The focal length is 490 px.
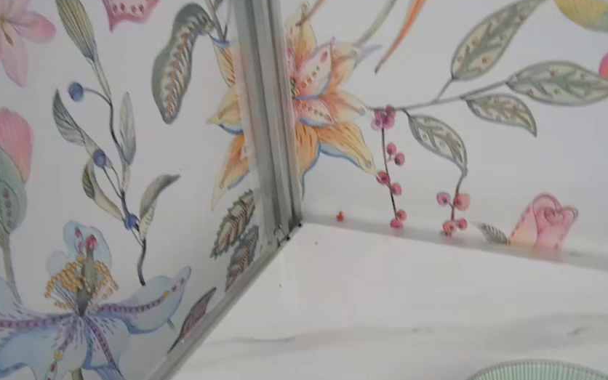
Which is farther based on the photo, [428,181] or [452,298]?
[428,181]

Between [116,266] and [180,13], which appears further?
[180,13]

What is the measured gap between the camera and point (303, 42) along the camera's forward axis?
51.8 centimetres

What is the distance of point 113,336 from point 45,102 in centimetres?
18.1

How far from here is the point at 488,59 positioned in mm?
453

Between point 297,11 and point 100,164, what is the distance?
9.83 inches

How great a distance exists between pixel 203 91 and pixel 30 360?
0.853 feet

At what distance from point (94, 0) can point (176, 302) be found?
0.25 m

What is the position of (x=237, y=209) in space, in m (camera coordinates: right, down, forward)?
(-0.074, 0.022, 0.536)

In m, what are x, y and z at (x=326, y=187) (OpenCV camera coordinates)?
(0.024, -0.001, 0.574)

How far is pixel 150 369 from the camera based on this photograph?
431mm

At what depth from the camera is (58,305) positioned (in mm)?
345

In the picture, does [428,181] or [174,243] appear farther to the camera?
[428,181]

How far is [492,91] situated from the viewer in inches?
18.15

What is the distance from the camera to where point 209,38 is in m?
0.47

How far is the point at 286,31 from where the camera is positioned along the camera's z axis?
521 mm

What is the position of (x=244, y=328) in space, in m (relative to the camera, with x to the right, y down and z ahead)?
(-0.051, 0.109, 0.400)

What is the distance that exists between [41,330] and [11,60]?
170 millimetres

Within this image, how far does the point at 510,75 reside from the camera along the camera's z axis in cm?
45.0

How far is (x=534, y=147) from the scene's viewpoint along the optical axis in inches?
18.18

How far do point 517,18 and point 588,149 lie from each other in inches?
4.86

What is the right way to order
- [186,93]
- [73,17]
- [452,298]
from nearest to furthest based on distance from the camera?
[73,17] → [452,298] → [186,93]

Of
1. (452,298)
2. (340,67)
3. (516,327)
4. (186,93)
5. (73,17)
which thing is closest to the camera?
(73,17)
